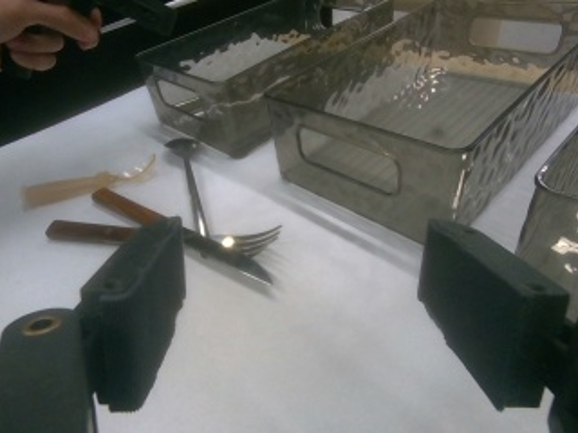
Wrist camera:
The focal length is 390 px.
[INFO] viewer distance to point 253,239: 28.1 cm
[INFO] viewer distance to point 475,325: 8.2 cm
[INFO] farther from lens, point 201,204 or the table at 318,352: Point 201,204
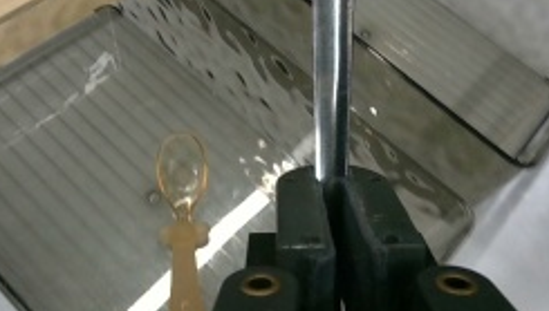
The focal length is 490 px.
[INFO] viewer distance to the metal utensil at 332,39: 8.7 cm
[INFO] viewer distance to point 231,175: 28.3 cm
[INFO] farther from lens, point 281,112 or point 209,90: Point 209,90
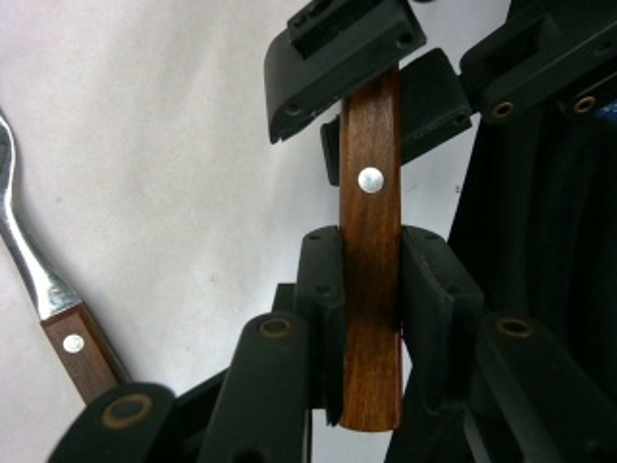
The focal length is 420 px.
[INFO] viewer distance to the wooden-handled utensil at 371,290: 8.6 cm
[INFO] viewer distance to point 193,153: 15.2 cm
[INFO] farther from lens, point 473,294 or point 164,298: Point 164,298
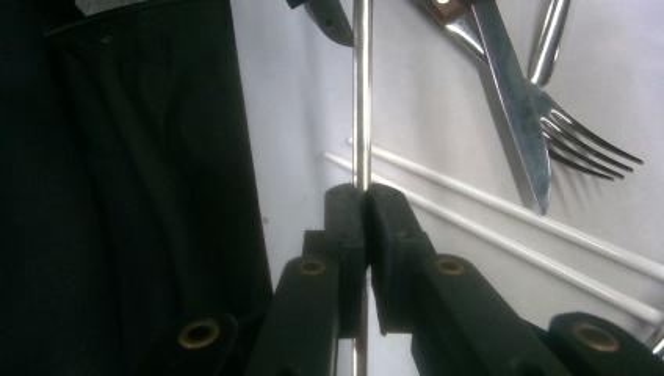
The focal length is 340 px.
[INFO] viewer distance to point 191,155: 22.8 cm
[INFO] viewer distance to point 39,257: 18.1 cm
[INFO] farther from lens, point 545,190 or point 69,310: Point 69,310
